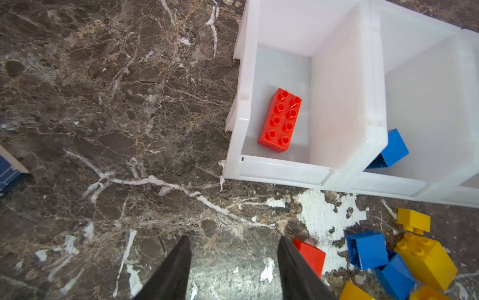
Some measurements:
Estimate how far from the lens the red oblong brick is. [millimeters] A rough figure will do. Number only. 195
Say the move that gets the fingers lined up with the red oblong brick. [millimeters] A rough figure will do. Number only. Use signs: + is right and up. +56, +28
